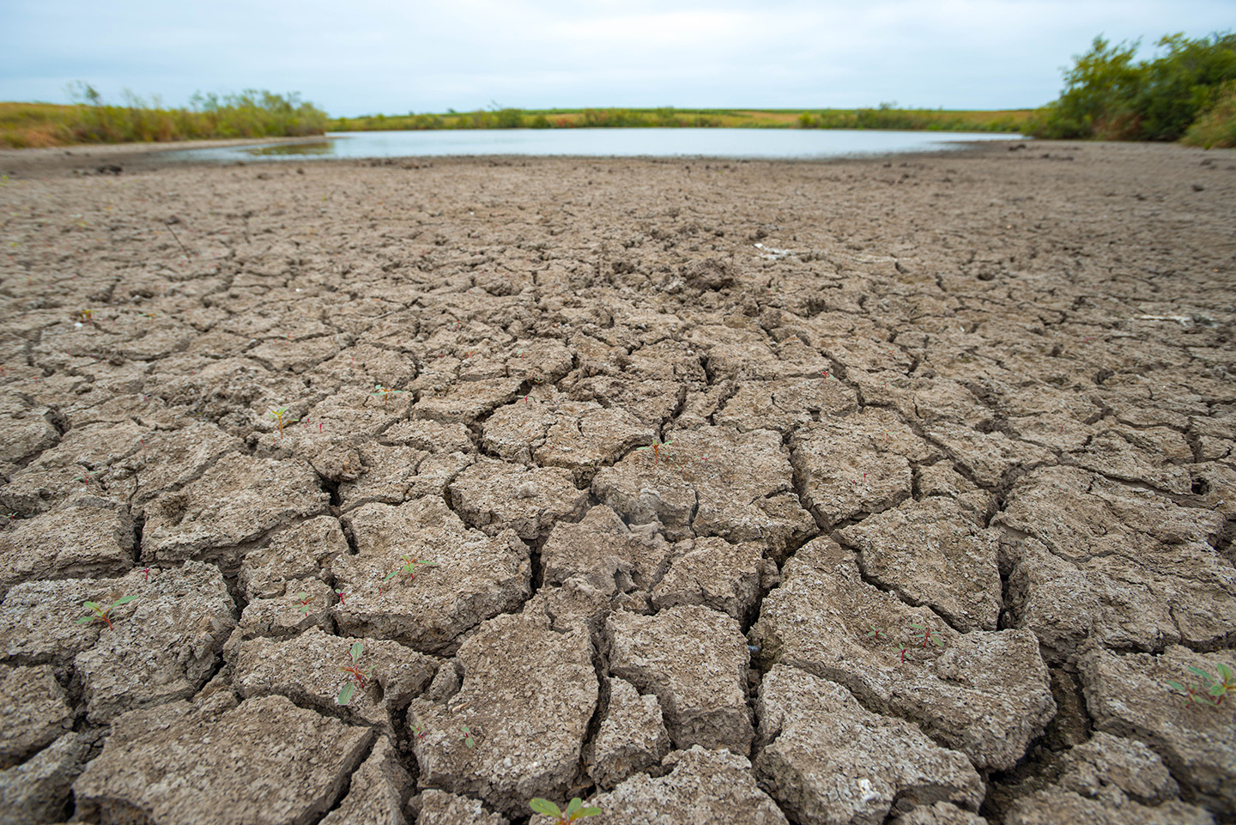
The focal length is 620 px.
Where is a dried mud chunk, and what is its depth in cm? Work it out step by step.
Pixel: (930, 676)
Endpoints: (772, 592), (1044, 726)
Span in the image = √((1044 − 772)² + (726 − 592)²) = 303 px
Actual span ≈ 19.0 cm
Depth = focal length × actual span / span in the image = 620 × 19.0 / 303 = 38.9 cm
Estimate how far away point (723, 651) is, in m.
0.393
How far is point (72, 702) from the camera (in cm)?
37.6
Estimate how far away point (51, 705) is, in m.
0.373
